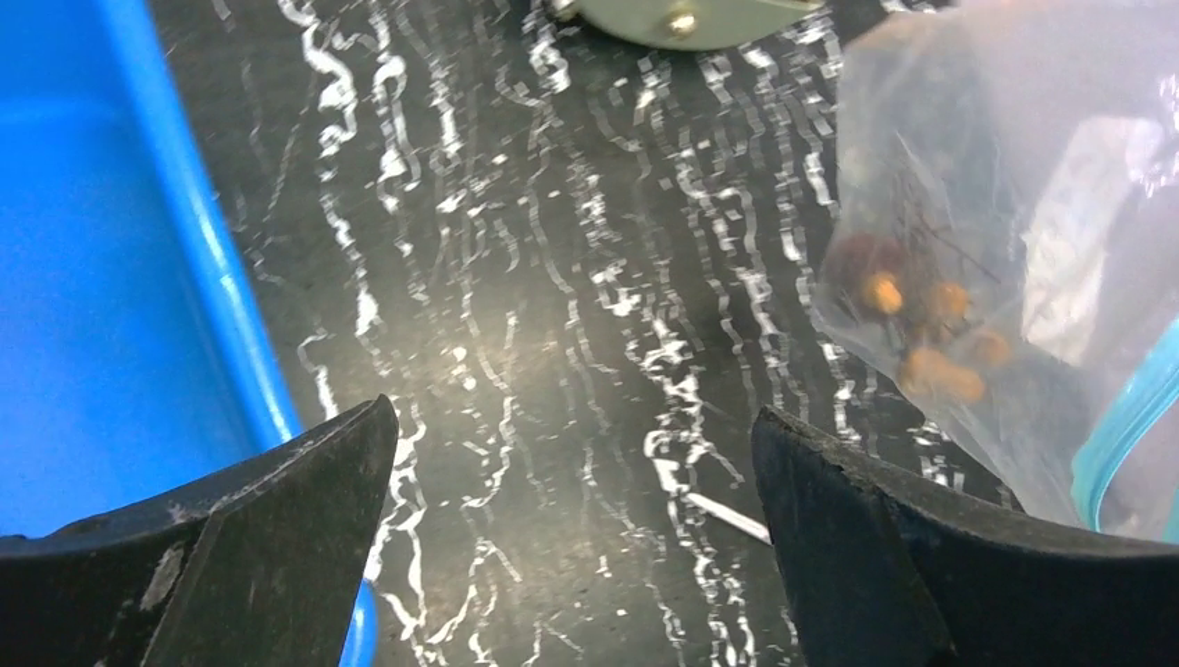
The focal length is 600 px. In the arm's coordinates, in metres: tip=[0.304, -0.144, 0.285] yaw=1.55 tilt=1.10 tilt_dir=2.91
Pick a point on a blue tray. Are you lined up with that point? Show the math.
Blue tray: at (145, 399)
Where the gripper would land, going straight down: (420, 438)
Error right in the image: about -0.158 m
Error up in the image: about 0.021 m
Image right, in the arm's axes = (cos(yaw), sin(yaw)) = (cos(1.55), sin(1.55)) = (0.021, 1.000)
Image up, in the arm's axes = (-sin(yaw), cos(yaw)) = (-1.000, 0.021)
Move = error right * image right + error up * image up = -0.158 * (0.021, 1.000) + 0.021 * (-1.000, 0.021) = (-0.024, -0.158) m
Target = tip + move = (0.304, -0.144) + (-0.024, -0.158) = (0.280, -0.302) m
Distance to move = sqrt((-0.024)^2 + (-0.158)^2) = 0.160 m
Lined up (within 0.02 m)? 0.160 >= 0.02, so no
